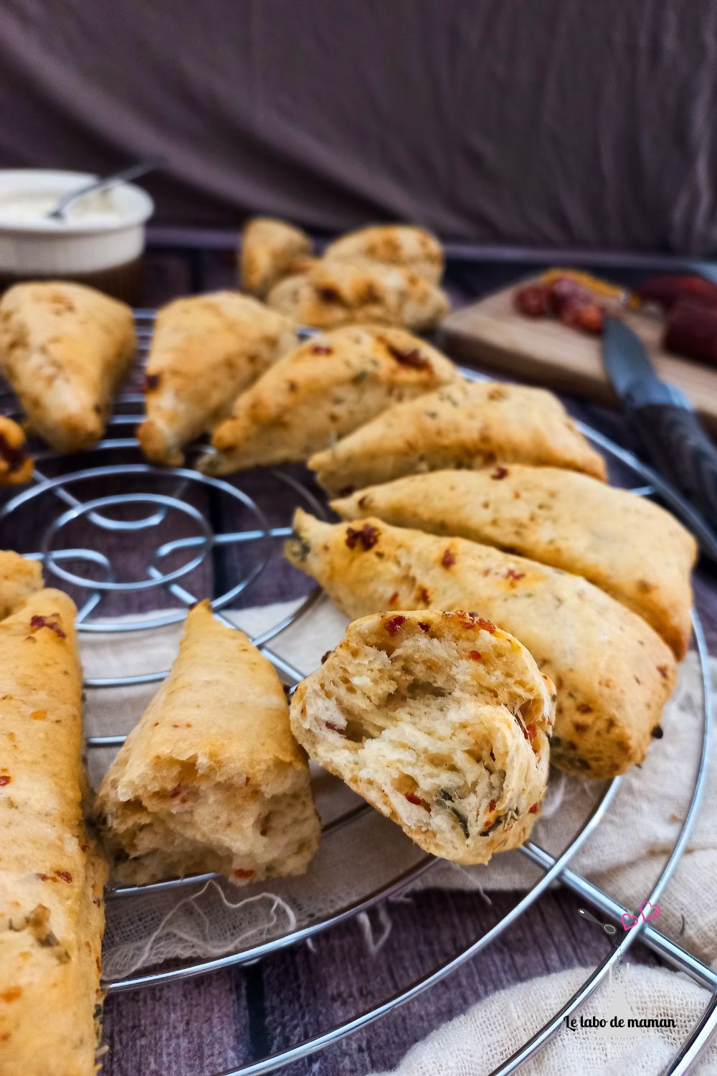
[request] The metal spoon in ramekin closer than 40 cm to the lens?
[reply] No
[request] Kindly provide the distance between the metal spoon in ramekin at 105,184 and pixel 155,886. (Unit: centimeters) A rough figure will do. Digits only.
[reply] 37
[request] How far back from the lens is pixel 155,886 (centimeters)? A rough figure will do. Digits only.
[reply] 32
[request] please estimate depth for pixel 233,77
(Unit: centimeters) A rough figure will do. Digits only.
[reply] 66
